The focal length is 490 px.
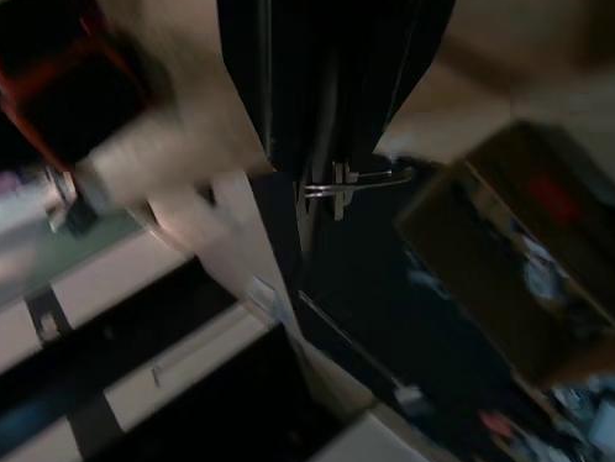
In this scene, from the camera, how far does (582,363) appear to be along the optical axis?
0.945m

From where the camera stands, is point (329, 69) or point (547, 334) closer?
point (329, 69)

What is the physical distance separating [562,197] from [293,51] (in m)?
0.955

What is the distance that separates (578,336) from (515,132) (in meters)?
0.446

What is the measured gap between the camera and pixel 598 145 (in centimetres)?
84.9

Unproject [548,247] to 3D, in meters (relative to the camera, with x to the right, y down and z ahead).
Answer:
(0.436, 0.031, 0.921)

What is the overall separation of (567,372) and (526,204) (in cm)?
33.0

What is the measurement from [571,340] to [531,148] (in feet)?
1.347

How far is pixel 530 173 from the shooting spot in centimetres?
91.6

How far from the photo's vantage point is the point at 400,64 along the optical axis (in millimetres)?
73

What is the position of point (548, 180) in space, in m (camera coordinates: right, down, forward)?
(0.430, -0.089, 0.910)

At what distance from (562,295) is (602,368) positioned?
0.174m

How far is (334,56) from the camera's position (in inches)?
2.80

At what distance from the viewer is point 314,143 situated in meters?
0.085

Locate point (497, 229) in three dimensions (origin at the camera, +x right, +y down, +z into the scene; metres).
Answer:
(0.429, -0.004, 1.150)

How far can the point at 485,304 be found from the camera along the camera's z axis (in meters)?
1.100

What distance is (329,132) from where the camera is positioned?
8.2 centimetres

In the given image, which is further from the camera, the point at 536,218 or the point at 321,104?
the point at 536,218

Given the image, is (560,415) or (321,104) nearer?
(321,104)

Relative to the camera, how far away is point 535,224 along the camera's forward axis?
0.923 metres

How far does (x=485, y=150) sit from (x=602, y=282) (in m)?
0.309
